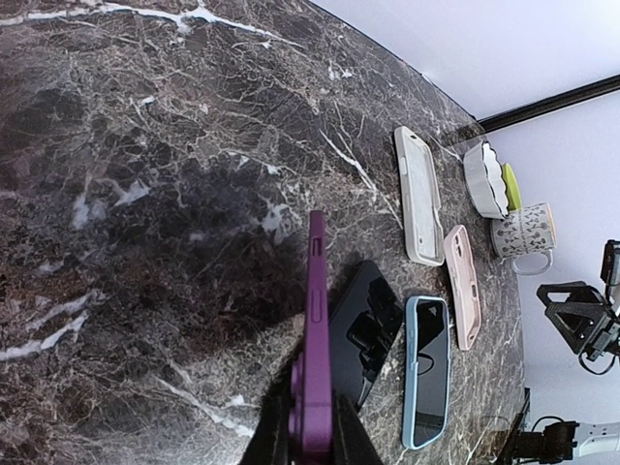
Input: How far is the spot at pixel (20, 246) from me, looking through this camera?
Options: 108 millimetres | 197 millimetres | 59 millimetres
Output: 108 millimetres
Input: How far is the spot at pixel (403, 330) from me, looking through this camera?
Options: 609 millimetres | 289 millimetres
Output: 289 millimetres
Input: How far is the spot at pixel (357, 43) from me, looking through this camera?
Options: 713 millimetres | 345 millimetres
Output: 345 millimetres
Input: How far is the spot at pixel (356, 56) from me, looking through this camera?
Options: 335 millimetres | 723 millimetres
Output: 335 millimetres
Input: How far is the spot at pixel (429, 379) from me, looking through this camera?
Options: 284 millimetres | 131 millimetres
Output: 284 millimetres
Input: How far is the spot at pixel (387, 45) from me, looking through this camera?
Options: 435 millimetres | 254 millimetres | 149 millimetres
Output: 435 millimetres
